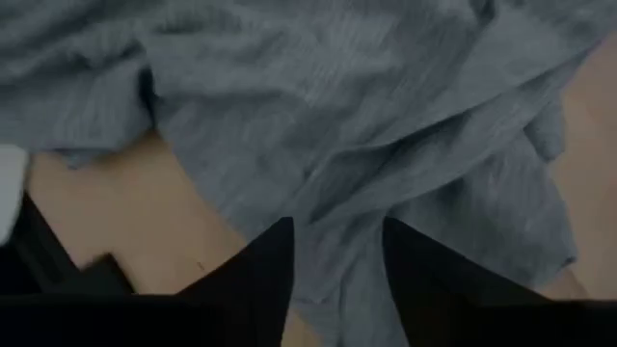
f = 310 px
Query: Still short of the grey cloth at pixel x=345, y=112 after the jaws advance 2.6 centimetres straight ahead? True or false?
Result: True.
